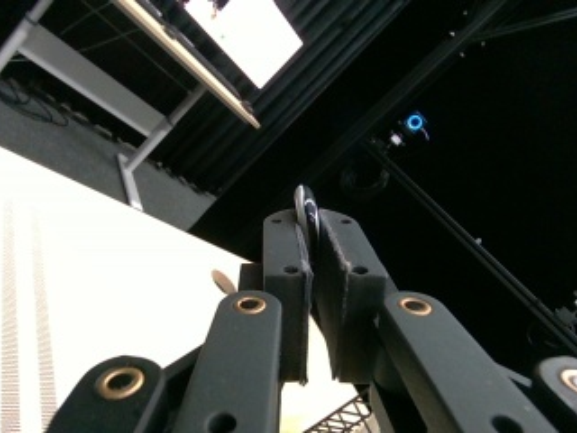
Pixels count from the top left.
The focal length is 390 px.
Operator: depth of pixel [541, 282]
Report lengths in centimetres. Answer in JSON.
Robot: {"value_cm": 123}
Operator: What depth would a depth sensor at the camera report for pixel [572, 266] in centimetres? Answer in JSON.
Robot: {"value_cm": 121}
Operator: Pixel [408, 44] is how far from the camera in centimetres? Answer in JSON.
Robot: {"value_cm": 156}
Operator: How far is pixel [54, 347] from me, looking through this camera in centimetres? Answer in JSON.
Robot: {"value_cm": 27}
